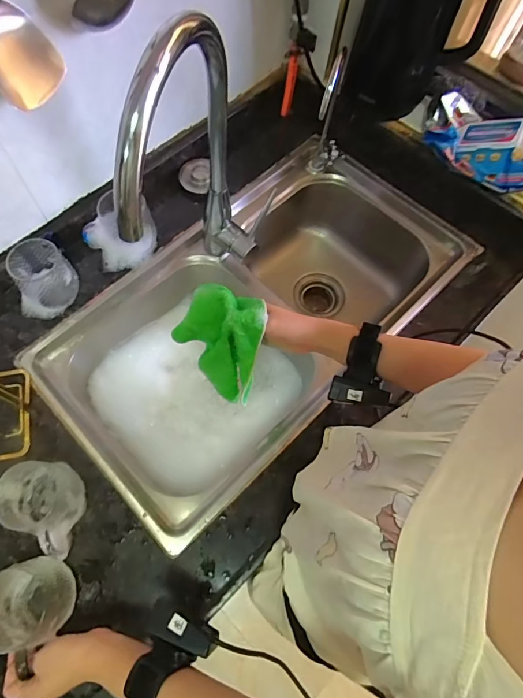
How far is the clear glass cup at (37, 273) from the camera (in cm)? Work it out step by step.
Opposite edges: (28, 238), (57, 317)
Actual span ≈ 13.5 cm
Span in the image = √((57 - 28)² + (317 - 238)²) = 84 px
Focal length ≈ 410 px
Depth = focal length × actual span / span in the image = 410 × 13.5 / 84 = 65.9 cm
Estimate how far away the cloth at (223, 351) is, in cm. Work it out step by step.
Opposite edges: (262, 299), (226, 400)
Actual span ≈ 14.8 cm
Span in the image = √((262 - 226)² + (400 - 299)²) = 107 px
Depth = focal length × actual span / span in the image = 410 × 14.8 / 107 = 56.7 cm
